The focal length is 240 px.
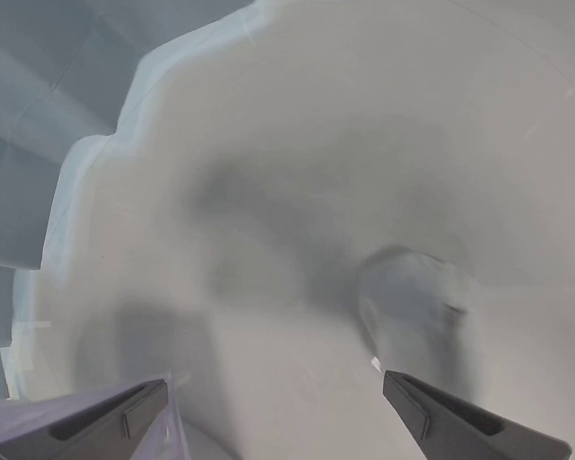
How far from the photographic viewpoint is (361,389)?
14.6 cm

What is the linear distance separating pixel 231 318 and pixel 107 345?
17.6cm

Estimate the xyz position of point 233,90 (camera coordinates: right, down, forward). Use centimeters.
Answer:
(-5.6, -15.2, 23.6)

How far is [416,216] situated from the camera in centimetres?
16.6

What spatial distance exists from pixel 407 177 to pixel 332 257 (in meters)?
0.09

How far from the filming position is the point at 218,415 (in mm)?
164

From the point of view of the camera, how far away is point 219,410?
165 mm

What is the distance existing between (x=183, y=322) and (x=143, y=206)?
0.13 m

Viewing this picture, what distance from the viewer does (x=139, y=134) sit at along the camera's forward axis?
10.24 inches

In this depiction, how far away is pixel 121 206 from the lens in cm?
24.1

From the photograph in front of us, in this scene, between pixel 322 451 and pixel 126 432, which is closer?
pixel 126 432

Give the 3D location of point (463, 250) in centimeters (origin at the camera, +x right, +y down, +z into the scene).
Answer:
(13.1, 1.1, 15.2)

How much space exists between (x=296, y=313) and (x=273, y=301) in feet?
0.07

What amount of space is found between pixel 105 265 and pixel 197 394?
0.18m

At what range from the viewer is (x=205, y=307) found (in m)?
0.19

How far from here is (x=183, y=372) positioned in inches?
7.10

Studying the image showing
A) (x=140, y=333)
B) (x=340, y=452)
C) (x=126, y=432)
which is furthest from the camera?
(x=140, y=333)

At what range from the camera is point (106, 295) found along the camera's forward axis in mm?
222

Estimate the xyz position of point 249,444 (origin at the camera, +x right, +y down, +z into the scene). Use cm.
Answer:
(-3.3, 18.5, 15.2)

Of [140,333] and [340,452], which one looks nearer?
[340,452]

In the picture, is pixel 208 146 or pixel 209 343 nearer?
pixel 209 343

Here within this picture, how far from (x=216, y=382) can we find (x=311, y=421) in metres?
0.09

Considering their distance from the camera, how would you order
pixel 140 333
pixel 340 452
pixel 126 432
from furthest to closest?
1. pixel 140 333
2. pixel 340 452
3. pixel 126 432
